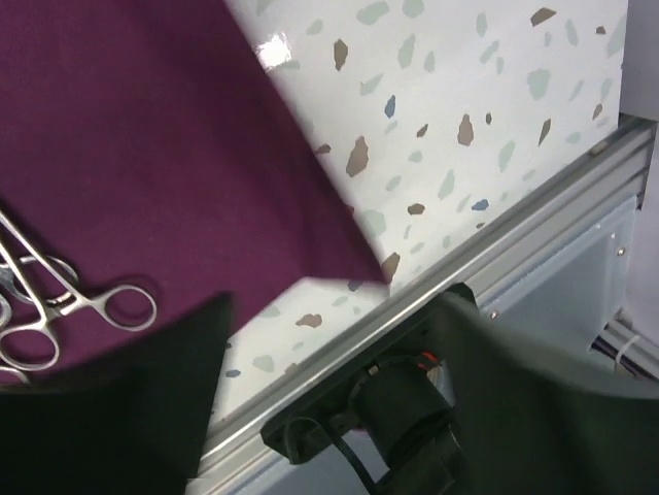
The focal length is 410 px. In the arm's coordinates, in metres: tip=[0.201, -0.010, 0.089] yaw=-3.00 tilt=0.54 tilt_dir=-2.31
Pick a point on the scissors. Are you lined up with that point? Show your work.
Scissors: pixel (74, 301)
Where the gripper would land: (267, 211)
Gap right in the picture ~ -0.099 m
Gap up in the picture ~ -0.026 m
Picture right, in the arm's axes = (cos(yaw), sin(yaw)) = (cos(-3.00), sin(-3.00)) = (-0.990, -0.141)
Picture up, in the arm's axes = (-sin(yaw), cos(yaw)) = (0.141, -0.990)
Move = gap right * picture right + gap up * picture up = -0.099 * (-0.990, -0.141) + (-0.026) * (0.141, -0.990) = (0.094, 0.040) m
Goal = tip + move = (0.201, -0.010) + (0.094, 0.040) = (0.295, 0.030) m
Length of the move = sqrt(0.094**2 + 0.040**2) = 0.102 m
Lined up (within 0.02 m)? 0.102 >= 0.02, so no
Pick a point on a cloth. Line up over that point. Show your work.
Cloth: pixel (159, 164)
Where the gripper would land: (267, 211)
Gap right in the picture ~ -0.048 m
Gap up in the picture ~ 0.034 m
Picture right, in the arm's axes = (cos(yaw), sin(yaw)) = (cos(-3.00), sin(-3.00)) = (-0.990, -0.141)
Picture up, in the arm's axes = (-sin(yaw), cos(yaw)) = (0.141, -0.990)
Move = gap right * picture right + gap up * picture up = -0.048 * (-0.990, -0.141) + 0.034 * (0.141, -0.990) = (0.052, -0.027) m
Goal = tip + move = (0.201, -0.010) + (0.052, -0.027) = (0.253, -0.037) m
Length of the move = sqrt(0.052**2 + (-0.027)**2) = 0.059 m
Lined up to begin with (within 0.02 m)? 0.059 >= 0.02, so no
